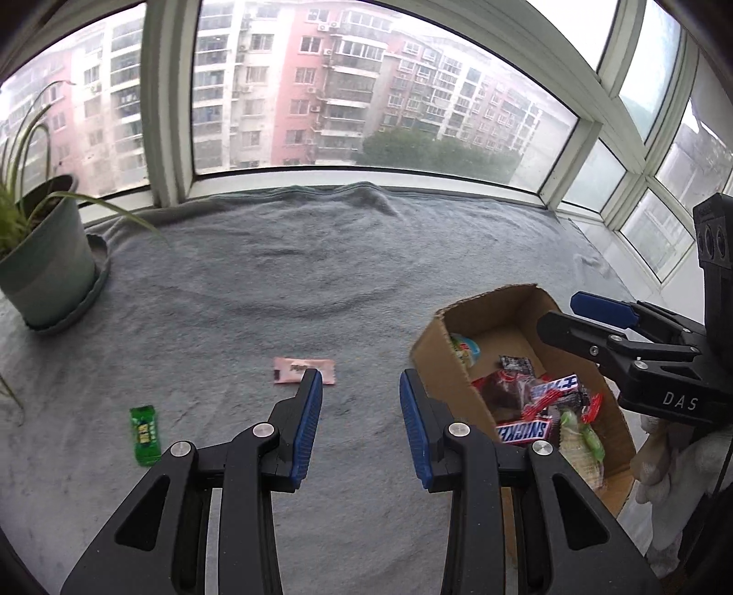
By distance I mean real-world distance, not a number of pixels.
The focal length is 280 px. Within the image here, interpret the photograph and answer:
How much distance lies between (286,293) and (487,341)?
21.9 cm

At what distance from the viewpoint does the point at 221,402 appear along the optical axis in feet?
0.622

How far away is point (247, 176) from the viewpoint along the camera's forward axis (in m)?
0.362

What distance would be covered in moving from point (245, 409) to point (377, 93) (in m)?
0.443

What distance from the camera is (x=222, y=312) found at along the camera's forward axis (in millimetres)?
239

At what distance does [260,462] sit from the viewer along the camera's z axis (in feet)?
0.217

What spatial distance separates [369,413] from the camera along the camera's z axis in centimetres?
21.4

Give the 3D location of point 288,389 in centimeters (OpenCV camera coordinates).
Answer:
(-5.8, 6.8, 21.2)

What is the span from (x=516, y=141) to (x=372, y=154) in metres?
0.360

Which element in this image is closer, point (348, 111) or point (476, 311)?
point (476, 311)

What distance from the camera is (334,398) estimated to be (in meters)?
0.216

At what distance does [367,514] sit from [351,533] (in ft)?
0.063

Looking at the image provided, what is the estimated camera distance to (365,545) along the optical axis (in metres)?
0.145

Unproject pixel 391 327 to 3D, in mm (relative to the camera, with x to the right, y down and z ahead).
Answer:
(30, 23, 274)

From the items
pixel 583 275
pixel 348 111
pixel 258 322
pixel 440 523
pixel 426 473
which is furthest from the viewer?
pixel 583 275

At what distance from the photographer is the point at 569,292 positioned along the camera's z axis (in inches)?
16.22

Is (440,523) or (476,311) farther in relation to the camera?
(476,311)

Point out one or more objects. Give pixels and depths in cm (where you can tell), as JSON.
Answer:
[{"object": "cardboard box", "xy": [430, 338], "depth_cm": 21.7}, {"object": "potted plant", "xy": [41, 270]}, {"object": "green packet", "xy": [145, 434], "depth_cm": 15.0}, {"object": "grey blanket", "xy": [320, 284], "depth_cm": 28.8}, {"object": "pink packet", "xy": [300, 368]}]
